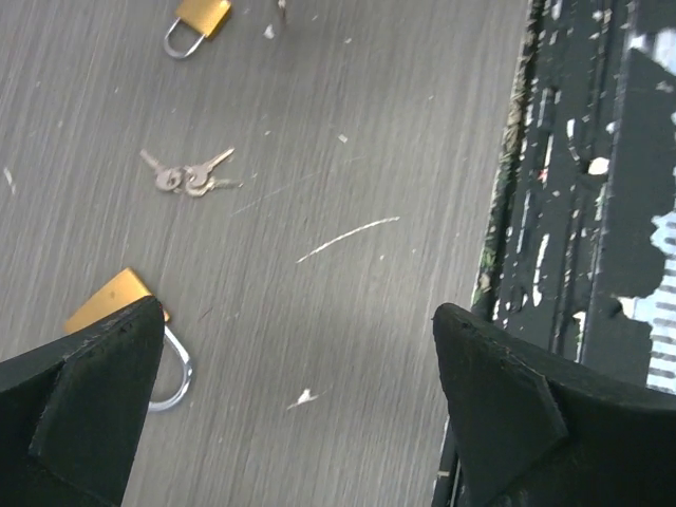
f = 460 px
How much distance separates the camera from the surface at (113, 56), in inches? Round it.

Maybe 14 inches.

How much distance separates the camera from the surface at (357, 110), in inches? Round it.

Maybe 14 inches.

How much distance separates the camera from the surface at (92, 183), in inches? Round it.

Maybe 14 inches.

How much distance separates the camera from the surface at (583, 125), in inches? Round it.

Maybe 13 inches.

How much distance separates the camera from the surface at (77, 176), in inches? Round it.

Maybe 14 inches.

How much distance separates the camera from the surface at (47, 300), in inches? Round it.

Maybe 13 inches.

